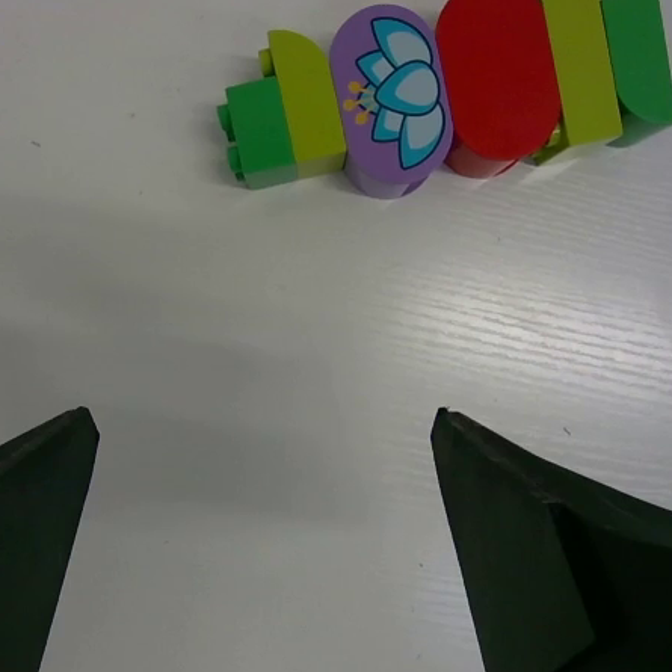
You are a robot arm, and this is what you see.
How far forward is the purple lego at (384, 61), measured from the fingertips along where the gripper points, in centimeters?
12.8 cm.

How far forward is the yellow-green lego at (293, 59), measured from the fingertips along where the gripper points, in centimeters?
13.0 cm.

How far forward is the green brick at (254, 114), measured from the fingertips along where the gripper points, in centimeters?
11.7 cm.

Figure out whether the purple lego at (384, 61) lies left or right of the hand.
Right.

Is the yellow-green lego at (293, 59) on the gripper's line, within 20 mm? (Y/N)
N.

